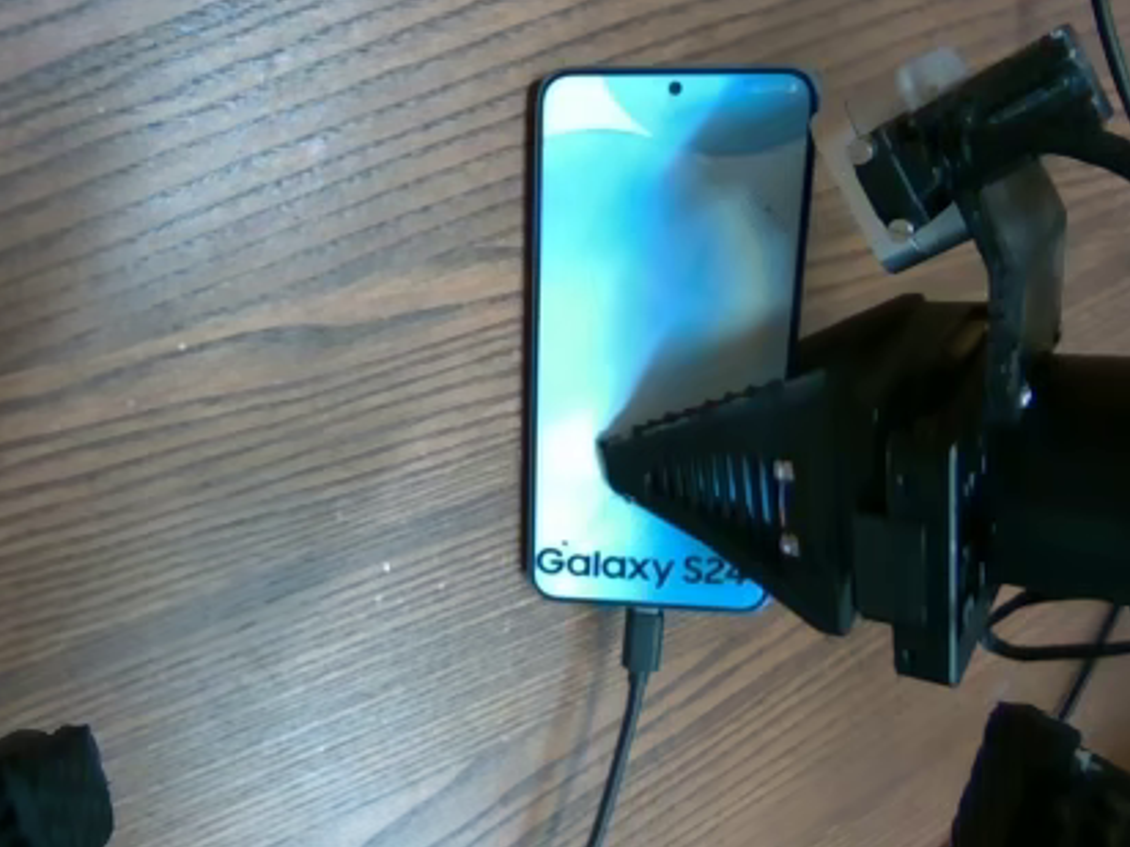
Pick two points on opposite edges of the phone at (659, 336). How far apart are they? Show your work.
Real size ≈ 7.3 cm
Endpoints: (534, 333), (794, 341)
Size in the image = √((794 − 534)² + (341 − 333)²) = 260 px
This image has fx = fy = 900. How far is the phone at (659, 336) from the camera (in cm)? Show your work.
Depth = focal length × real size / size in the image = 900 × 7.3 / 260 = 25.3 cm
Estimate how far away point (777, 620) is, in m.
0.342
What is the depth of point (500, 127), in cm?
24.8
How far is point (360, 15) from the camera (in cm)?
22.6
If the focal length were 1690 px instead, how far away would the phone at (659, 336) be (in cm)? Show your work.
Depth = focal length × real size / size in the image = 1690 × 7.3 / 260 = 47.5 cm
